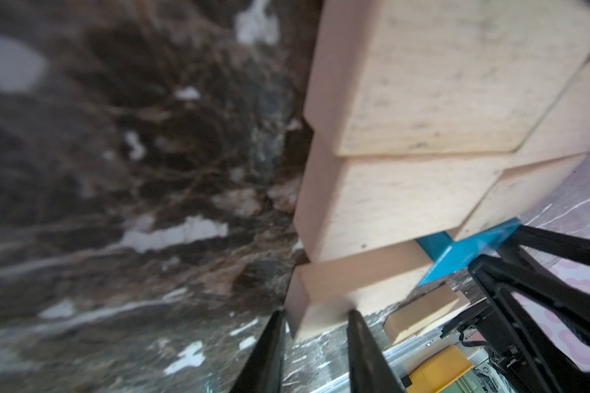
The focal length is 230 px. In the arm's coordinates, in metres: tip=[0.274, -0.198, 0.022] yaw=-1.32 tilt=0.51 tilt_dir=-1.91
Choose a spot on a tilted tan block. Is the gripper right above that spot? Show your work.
Tilted tan block: pixel (352, 283)
Going straight down, the gripper lands at: (317, 324)
Offset right in the picture ≈ 0.013 m
Offset up in the picture ≈ 0.025 m
Picture right, in the arm's axes = (cos(yaw), sin(yaw)) = (cos(-1.32), sin(-1.32)) = (0.248, -0.969)
Picture up, in the arm's axes = (-sin(yaw), cos(yaw)) = (0.969, 0.248)
Move = offset right × picture right + offset up × picture up = 0.013 × (0.248, -0.969) + 0.025 × (0.969, 0.248) = (0.027, -0.006) m
Goal = tip + move = (0.274, -0.198) + (0.027, -0.006) = (0.301, -0.204) m
Length of the move = √(0.027² + (-0.006)²) = 0.028 m
Lined up (within 0.02 m)? 0.028 ≥ 0.02, so no
